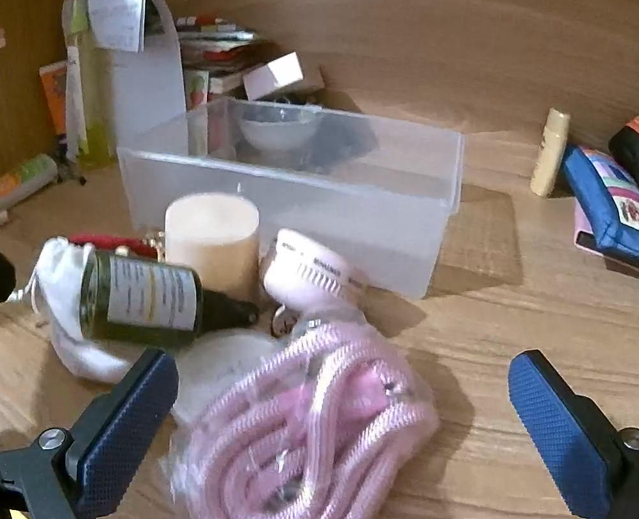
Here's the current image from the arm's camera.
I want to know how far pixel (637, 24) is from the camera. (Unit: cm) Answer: approx. 28cm
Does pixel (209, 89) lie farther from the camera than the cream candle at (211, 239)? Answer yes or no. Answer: yes
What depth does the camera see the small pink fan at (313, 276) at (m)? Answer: approx. 0.20m
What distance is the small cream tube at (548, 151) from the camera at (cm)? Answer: approx. 37cm
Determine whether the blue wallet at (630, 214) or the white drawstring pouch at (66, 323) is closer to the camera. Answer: the white drawstring pouch
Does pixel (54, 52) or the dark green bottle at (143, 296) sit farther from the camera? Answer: pixel (54, 52)
